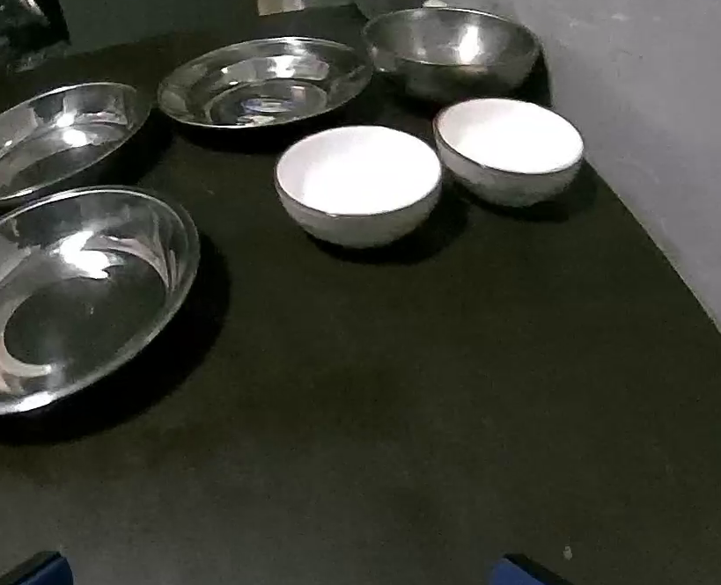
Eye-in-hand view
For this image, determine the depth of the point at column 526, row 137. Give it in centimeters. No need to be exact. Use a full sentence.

The depth of the point at column 526, row 137 is 38 cm.

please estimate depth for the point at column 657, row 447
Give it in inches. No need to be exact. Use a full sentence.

The point at column 657, row 447 lies at roughly 10 in from the camera.

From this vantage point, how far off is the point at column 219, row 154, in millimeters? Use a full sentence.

Along the camera's viewing axis, the point at column 219, row 154 is 437 mm out.

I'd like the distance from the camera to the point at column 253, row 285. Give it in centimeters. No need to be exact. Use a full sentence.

The distance from the camera to the point at column 253, row 285 is 34 cm.

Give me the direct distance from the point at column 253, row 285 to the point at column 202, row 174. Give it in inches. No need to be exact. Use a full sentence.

From the point at column 253, row 285 to the point at column 202, row 174 it is 5 in.

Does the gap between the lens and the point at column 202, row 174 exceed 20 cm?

Yes

